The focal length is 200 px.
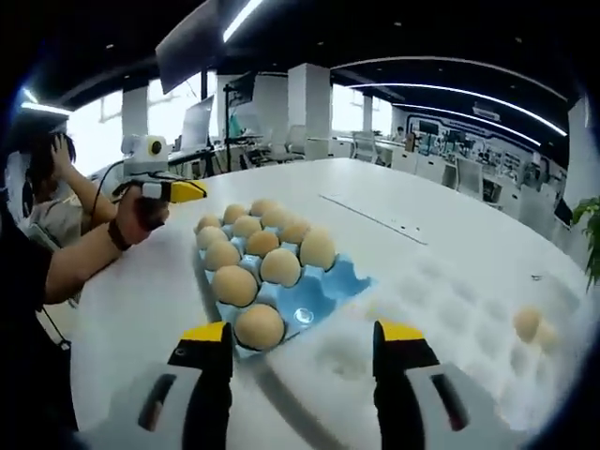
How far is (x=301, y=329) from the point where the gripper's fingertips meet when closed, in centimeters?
3.0

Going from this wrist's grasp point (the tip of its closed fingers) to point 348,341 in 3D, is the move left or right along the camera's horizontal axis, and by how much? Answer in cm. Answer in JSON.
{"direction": "right", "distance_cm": 2.3}

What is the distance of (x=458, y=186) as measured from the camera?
159.5 cm

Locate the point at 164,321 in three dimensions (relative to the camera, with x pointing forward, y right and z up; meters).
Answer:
(0.164, -0.155, -0.099)

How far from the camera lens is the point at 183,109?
308.7 cm

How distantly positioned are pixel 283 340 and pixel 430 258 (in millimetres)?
219

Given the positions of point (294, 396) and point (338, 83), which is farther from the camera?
point (338, 83)

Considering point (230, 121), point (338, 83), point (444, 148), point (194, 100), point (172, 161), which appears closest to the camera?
point (172, 161)

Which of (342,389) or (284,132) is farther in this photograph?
(284,132)

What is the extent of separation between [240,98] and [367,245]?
209.3cm

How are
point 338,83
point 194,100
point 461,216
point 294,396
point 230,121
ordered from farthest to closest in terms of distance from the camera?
point 338,83 → point 194,100 → point 230,121 → point 461,216 → point 294,396

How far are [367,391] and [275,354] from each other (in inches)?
2.85

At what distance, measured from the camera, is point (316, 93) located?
335.4cm

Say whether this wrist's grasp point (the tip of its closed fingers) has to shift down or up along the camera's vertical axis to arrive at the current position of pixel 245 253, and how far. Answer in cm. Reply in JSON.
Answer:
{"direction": "up", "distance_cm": 3.0}

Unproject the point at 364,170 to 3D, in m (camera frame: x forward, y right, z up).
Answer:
(0.860, 0.283, 0.290)

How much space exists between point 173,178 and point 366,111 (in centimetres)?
582.1

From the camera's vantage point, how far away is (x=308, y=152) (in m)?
3.384

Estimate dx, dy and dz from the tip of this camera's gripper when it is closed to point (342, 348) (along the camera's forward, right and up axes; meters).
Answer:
(0.002, 0.018, -0.032)

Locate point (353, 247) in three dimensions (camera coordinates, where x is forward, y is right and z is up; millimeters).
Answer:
(306, 80, -23)

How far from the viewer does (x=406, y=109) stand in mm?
4482

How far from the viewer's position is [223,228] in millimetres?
278

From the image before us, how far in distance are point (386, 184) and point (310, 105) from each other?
3.657 m

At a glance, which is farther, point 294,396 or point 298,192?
point 298,192

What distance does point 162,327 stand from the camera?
156 millimetres

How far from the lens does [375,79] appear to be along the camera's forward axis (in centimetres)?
354.8

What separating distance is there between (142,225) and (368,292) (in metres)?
0.346

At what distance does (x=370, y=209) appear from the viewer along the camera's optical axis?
0.442 meters
